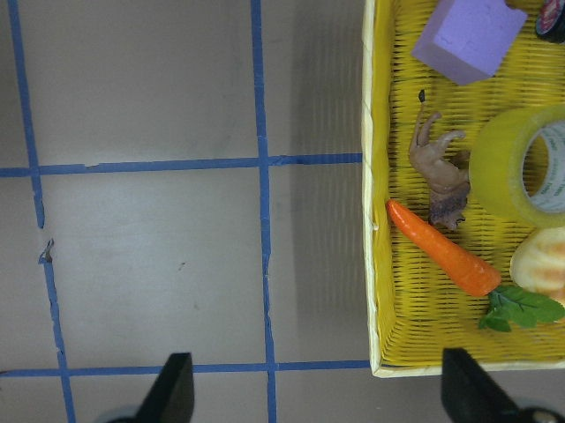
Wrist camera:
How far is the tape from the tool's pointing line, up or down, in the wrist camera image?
Estimate: 100 mm up.
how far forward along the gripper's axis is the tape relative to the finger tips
About 205 mm, forward only.
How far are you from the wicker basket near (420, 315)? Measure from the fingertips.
It's 316 mm.
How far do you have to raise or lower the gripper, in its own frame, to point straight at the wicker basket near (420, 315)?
Move 81 mm down.
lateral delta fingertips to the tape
177 mm to the right, more or less.
